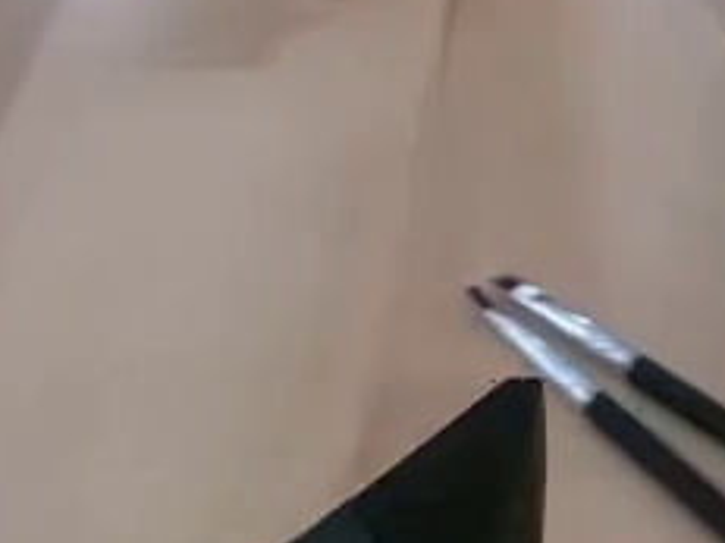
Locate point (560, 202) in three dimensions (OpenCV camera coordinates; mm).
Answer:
(47, -16, 237)

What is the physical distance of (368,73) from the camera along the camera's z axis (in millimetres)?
282

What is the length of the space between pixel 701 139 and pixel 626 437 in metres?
0.088

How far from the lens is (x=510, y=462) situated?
84 mm

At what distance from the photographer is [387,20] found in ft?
0.976

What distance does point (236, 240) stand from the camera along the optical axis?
0.822ft

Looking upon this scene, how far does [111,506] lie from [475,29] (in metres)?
0.157

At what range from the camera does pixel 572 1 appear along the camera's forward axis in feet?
0.944

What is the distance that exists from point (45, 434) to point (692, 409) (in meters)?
0.130

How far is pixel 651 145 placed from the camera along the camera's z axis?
24.3cm

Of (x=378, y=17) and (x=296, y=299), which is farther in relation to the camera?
(x=378, y=17)

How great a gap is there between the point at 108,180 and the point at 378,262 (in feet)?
0.255

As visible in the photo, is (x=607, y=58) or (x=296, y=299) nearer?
(x=296, y=299)

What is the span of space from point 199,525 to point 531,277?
8.3 cm

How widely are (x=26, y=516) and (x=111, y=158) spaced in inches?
3.95

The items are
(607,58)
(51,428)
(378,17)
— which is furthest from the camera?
(378,17)

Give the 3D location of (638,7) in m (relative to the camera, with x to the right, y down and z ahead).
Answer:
(0.078, -0.075, 0.280)

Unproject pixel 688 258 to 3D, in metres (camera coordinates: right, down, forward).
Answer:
(0.072, -0.003, 0.218)

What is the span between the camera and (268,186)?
26.0 cm

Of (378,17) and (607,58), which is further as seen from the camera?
(378,17)

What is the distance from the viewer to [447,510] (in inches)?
2.97

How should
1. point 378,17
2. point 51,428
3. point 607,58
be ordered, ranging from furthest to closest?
point 378,17 > point 607,58 > point 51,428

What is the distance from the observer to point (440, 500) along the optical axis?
0.077 m
